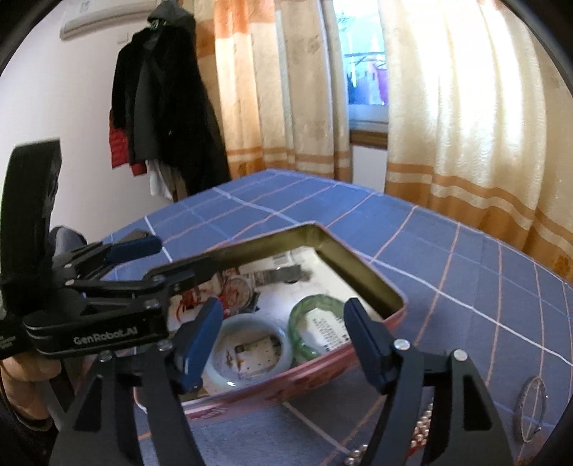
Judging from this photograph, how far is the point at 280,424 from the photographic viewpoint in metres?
0.11

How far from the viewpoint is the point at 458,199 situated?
48.6 cm

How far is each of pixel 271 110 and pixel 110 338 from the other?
101.1 centimetres

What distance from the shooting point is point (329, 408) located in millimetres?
119

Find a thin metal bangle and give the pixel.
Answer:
(530, 409)

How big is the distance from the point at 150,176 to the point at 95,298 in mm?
1042

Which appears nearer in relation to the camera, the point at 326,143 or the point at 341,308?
the point at 341,308

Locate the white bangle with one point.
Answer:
(247, 348)

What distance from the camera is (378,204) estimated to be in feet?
1.18

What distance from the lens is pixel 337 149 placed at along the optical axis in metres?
0.76

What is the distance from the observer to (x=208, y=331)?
8.9 cm

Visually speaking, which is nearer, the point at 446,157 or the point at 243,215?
the point at 243,215

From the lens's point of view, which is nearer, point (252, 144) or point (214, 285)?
point (214, 285)

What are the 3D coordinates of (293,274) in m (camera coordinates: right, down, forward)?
(0.015, 0.030, 0.228)

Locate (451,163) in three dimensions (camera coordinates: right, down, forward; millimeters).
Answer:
(491, -231, 450)

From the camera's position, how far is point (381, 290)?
6.36 inches

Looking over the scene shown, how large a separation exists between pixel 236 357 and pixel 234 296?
0.189ft

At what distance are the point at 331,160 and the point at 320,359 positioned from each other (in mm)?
750

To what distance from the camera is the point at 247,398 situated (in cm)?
10.3
